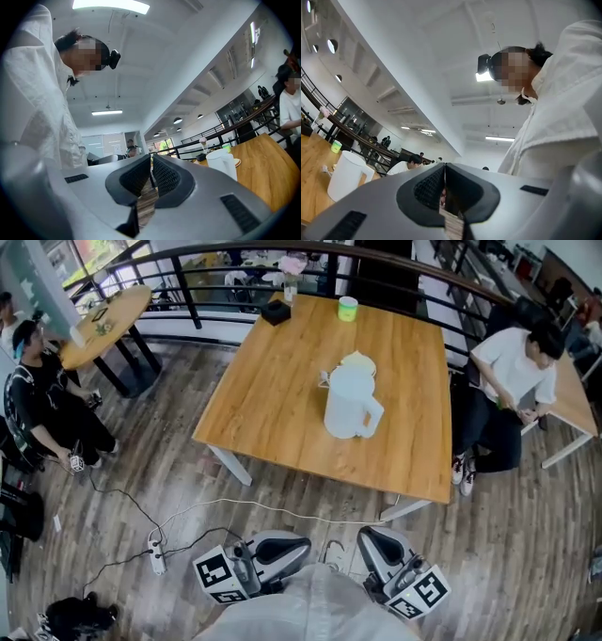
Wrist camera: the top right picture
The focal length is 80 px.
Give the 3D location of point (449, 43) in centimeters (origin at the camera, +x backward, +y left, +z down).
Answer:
(-180.6, -0.5, -201.0)

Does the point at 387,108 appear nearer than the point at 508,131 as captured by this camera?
No

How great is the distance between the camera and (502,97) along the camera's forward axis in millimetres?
2436

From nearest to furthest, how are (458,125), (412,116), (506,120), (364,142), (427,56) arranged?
(364,142), (427,56), (506,120), (458,125), (412,116)

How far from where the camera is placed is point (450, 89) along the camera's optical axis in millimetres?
2943

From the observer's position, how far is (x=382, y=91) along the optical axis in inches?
163.30

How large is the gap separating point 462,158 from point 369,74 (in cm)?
715.0

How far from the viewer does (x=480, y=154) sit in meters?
4.206

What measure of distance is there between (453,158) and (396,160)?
3.810 metres

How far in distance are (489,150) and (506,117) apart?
2.065 metres

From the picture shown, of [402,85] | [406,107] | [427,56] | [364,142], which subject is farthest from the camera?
[406,107]

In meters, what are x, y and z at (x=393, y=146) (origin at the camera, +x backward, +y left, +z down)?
(-5.660, 4.574, 2.113)

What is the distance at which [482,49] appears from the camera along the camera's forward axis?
5.632ft

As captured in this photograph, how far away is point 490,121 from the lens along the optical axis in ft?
11.115

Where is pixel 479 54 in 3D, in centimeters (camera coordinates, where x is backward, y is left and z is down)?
(-184.1, -74.9, -167.4)

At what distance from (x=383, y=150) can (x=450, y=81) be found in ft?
8.731

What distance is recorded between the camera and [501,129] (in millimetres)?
3503

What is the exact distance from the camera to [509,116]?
2.869m

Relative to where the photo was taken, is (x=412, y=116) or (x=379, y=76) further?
(x=412, y=116)

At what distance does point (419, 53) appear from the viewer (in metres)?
1.766

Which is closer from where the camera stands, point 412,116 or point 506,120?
point 506,120

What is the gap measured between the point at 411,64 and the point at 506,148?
519.6 centimetres

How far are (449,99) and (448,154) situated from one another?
3297 mm
